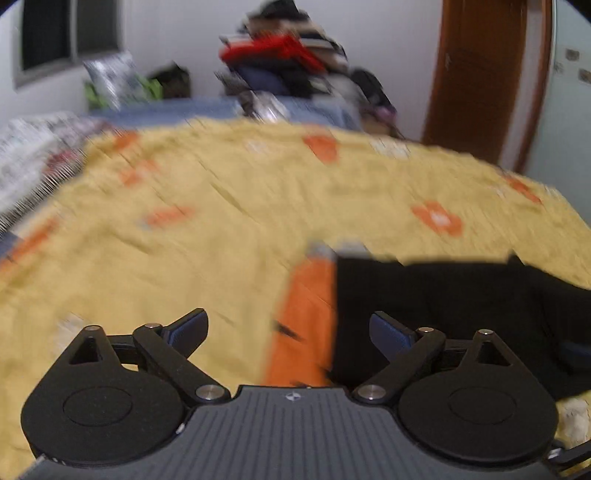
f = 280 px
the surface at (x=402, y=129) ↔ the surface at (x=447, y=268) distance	235.1 cm
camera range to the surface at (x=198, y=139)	61.6 cm
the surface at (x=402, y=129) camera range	220.3 cm
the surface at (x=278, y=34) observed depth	137.4 cm
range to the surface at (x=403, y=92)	200.3 cm
